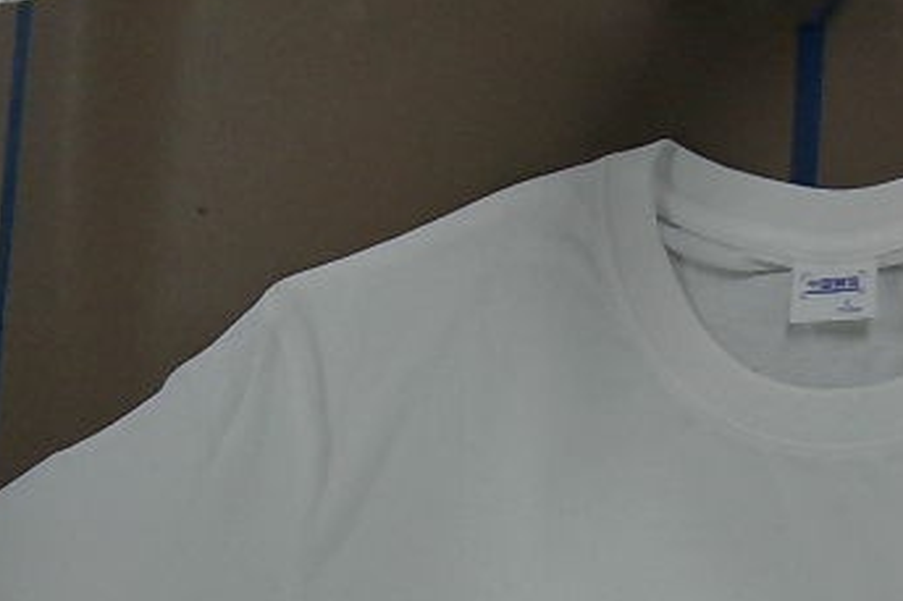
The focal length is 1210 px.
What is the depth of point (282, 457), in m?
0.53
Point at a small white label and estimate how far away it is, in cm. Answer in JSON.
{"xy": [830, 292], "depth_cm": 44.1}
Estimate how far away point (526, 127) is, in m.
0.50
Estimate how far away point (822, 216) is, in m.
0.45
